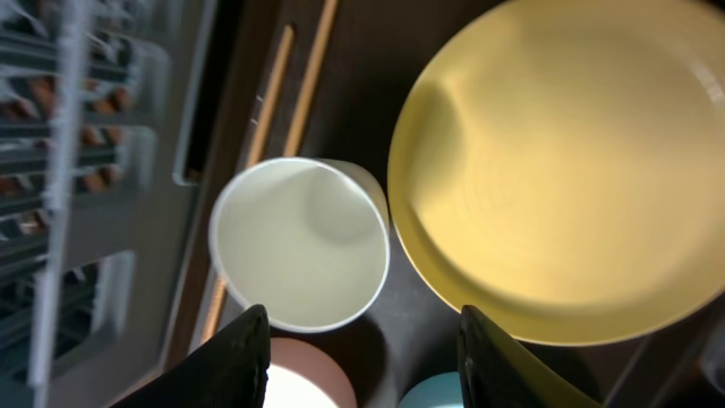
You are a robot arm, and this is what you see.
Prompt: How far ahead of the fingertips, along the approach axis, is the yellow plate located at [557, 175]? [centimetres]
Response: 12.1 centimetres

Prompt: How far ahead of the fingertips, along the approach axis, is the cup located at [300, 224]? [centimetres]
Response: 13.3 centimetres

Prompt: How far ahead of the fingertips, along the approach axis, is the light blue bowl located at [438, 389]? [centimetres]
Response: 8.5 centimetres

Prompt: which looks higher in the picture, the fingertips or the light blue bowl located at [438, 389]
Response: the fingertips

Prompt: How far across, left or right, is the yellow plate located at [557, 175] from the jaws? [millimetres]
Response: 110 millimetres right

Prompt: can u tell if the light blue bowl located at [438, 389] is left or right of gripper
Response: right

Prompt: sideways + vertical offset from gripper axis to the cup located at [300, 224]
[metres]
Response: 0.038 metres left / 0.038 metres down

